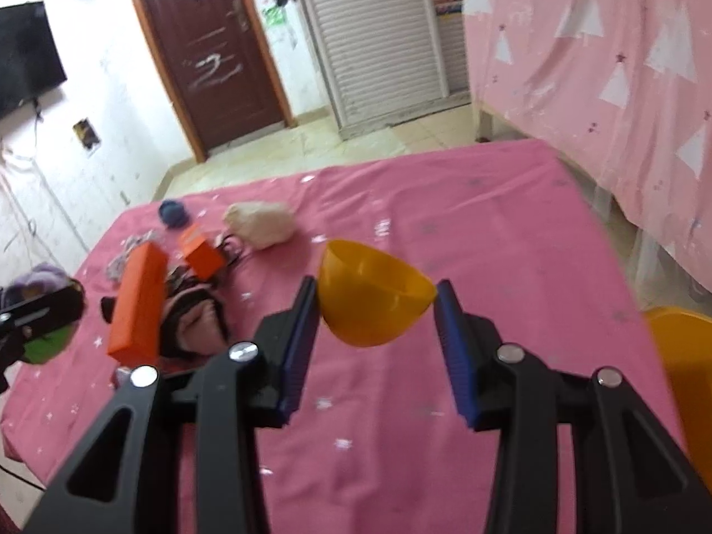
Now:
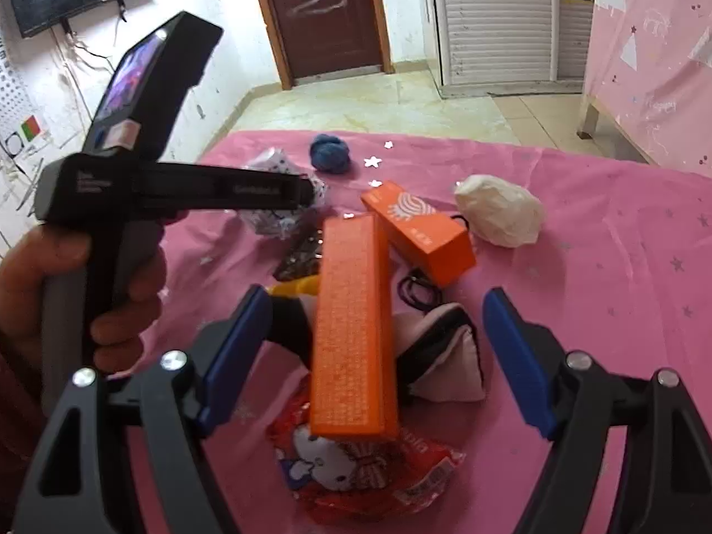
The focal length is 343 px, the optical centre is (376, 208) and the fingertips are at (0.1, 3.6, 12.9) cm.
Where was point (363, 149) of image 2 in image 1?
[197, 204]
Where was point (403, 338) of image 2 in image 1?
[163, 314]
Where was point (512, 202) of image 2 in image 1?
[248, 216]
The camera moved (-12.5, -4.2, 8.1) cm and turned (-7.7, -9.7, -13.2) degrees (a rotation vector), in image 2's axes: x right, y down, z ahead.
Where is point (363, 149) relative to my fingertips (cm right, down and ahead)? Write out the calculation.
In image 1: (197, 204)
Lens distortion: too large to triangulate
Estimated depth ~ 31.4 cm
Right of the camera = (x - centre x) * depth / focal length = (363 - 376) * 31.4 / 343 = -1.2 cm
Down from the camera = (y - centre y) * depth / focal length = (149 - 208) * 31.4 / 343 = -5.4 cm
From the fingertips = (right, down, depth) - fingertips = (-1.2, -5.4, 31.4) - (0.1, 3.6, 12.9) = (-1.3, -9.0, 18.5) cm
Between the fingers? no
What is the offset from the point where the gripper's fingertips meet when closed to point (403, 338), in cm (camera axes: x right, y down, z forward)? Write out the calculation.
In image 1: (163, 314)
Lens distortion: too large to triangulate
Estimated depth ~ 13.0 cm
Right of the camera ~ 1.1 cm
Down from the camera ~ 5.2 cm
From the fingertips = (right, down, depth) - fingertips = (1.1, 5.2, 13.0) - (0.1, 3.6, 12.9) = (1.0, 1.6, 0.1) cm
Between the fingers? maybe
